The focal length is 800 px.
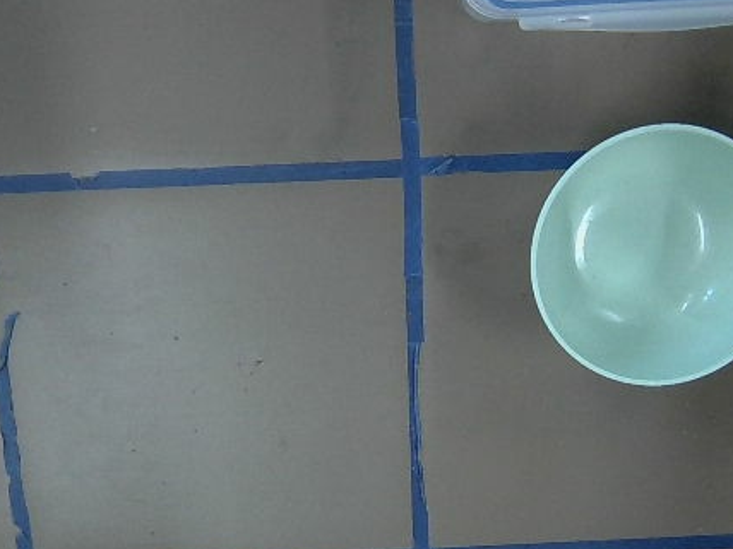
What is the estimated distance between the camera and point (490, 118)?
0.451 m

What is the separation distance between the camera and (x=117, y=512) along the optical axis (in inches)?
19.36

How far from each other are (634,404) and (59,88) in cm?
38.0

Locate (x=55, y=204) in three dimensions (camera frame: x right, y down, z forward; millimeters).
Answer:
(-176, -40, 463)

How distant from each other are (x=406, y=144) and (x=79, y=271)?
20.2 centimetres

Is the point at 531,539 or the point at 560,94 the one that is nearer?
the point at 560,94

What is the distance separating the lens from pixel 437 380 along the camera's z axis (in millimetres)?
475

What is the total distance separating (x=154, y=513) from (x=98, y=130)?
9.13 inches

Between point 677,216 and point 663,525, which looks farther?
point 663,525

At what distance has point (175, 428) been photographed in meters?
0.483

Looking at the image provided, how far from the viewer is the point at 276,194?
1.507 feet

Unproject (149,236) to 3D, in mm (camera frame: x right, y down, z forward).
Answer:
(-124, -21, 465)

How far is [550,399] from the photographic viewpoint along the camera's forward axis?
47.6 centimetres

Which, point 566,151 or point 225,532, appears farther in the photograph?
point 225,532

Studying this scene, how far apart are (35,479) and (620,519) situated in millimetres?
364

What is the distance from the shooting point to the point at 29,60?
45.1cm

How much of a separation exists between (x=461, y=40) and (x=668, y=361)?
0.690 ft

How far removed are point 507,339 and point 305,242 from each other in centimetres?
13.3

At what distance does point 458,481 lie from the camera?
0.486m

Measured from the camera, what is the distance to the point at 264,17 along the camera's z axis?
0.444 m

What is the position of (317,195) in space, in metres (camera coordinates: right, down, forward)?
(-0.028, -0.045, 0.459)
